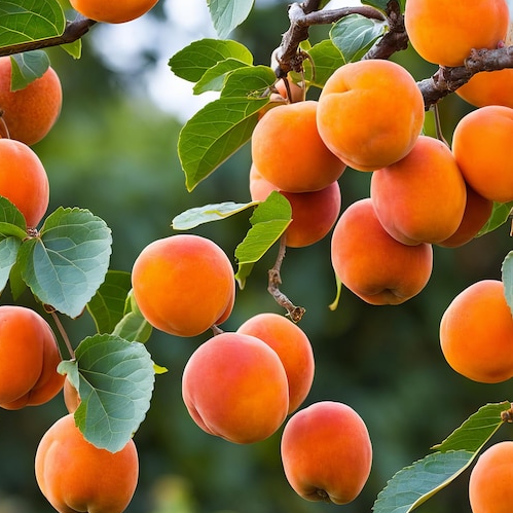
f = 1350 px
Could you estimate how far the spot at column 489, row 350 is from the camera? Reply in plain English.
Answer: The spot at column 489, row 350 sits 61.4 cm from the camera.
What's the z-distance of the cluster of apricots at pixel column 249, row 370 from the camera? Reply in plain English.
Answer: The depth of the cluster of apricots at pixel column 249, row 370 is 60.1 cm.
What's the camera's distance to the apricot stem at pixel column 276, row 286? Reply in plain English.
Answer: By my estimate, the apricot stem at pixel column 276, row 286 is 65.6 cm from the camera.
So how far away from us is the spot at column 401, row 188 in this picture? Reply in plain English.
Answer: The distance from the camera to the spot at column 401, row 188 is 60.6 cm.
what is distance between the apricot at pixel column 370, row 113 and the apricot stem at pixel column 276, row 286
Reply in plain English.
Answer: The real-world distance between the apricot at pixel column 370, row 113 and the apricot stem at pixel column 276, row 286 is approximately 11.0 cm.
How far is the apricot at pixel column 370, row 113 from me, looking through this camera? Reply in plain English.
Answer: In camera coordinates, the apricot at pixel column 370, row 113 has a depth of 58.5 cm.
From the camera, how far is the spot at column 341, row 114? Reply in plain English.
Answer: Relative to the camera, the spot at column 341, row 114 sits at a depth of 58.6 cm.
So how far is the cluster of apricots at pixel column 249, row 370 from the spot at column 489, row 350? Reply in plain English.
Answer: From the cluster of apricots at pixel column 249, row 370 to the spot at column 489, row 350 it is 11.1 cm.
